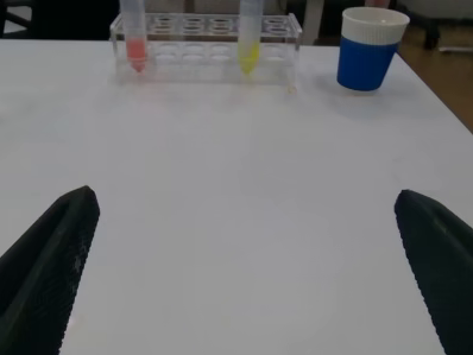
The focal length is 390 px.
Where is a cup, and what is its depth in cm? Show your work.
Position in the image: (372, 25)
Endpoints: (340, 47), (396, 51)
Span in pixels = √((396 - 340)² + (51 - 47)²) = 56 px
True span ≈ 7.0 cm
Depth = focal length × true span / span in pixels = 390 × 7.0 / 56 = 48.8 cm
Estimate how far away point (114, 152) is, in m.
0.402
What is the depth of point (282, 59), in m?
0.514
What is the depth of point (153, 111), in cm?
46.7
